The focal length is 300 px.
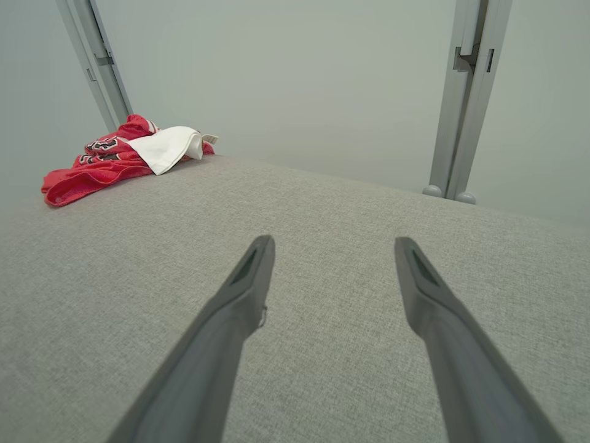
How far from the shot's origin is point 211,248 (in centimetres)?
29.1

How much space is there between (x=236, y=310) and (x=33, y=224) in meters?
0.422

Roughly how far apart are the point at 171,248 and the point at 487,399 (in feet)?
0.949

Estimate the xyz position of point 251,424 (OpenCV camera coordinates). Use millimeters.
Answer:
(-23, 108, 162)

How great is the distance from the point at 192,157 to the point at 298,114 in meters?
0.314

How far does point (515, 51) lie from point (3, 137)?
45.28 inches

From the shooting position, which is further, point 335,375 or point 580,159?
point 580,159

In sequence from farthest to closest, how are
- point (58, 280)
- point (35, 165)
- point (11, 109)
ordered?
point (35, 165)
point (11, 109)
point (58, 280)

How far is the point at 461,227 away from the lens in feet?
0.935

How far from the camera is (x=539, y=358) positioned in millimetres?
165

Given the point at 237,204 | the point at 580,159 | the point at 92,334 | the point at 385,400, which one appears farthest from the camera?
the point at 580,159

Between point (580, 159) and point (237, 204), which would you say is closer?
point (237, 204)

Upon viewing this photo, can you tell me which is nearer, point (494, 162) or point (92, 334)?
point (92, 334)

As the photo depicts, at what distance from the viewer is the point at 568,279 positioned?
214mm

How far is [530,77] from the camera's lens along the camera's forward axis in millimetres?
447

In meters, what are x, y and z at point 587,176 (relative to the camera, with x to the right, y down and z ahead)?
(0.505, -0.078, 0.466)

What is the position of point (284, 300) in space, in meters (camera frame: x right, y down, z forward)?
(-0.008, 0.059, 0.228)

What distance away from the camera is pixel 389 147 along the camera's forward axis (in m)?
0.635

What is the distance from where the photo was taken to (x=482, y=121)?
51.9cm

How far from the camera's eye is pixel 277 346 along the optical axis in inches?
7.77

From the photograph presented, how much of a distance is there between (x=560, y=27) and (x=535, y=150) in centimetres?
19.1

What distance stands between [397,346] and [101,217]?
34.9 cm

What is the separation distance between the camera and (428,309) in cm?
7.6
